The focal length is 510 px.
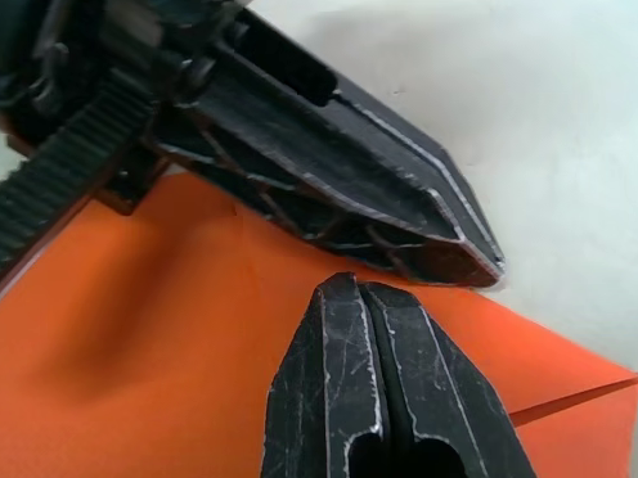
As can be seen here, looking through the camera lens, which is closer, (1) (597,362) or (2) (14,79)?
(2) (14,79)

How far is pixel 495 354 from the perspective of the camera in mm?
96

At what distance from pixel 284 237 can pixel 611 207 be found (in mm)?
72

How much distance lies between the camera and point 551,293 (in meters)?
0.10

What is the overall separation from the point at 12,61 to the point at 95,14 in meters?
0.01

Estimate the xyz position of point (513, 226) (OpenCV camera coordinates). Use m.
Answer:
(0.042, -0.003, 0.107)

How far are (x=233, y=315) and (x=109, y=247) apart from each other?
0.090 feet

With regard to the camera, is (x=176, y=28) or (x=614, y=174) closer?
(x=176, y=28)

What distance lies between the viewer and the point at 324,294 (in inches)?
3.53

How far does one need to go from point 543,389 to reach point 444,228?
37mm

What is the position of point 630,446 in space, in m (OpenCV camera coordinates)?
(0.060, 0.040, 0.096)

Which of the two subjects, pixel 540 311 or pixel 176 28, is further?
pixel 540 311

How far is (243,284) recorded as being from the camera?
0.10 metres

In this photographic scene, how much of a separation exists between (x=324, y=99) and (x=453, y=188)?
0.03 metres

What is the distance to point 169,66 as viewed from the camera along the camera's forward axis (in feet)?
0.25

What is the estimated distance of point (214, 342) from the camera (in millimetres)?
99

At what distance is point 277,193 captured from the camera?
9.1 centimetres

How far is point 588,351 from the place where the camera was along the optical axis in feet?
0.35

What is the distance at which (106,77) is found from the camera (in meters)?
0.08

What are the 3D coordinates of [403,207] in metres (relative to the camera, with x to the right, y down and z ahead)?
(0.015, -0.006, 0.089)

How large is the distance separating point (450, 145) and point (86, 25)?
0.253 ft
